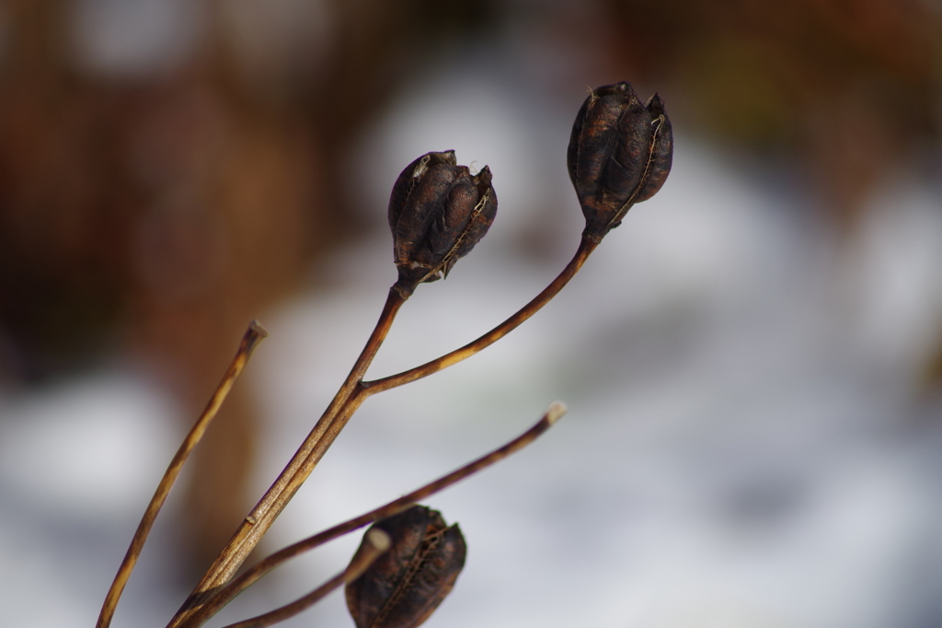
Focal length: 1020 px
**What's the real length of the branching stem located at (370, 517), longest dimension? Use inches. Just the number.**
1.8

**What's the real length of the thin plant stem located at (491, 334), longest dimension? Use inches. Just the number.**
1.2

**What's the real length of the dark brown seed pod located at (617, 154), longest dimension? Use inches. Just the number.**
0.7

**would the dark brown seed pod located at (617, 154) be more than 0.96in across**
No.

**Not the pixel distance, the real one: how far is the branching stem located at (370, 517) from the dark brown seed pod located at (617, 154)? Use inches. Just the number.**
2.0

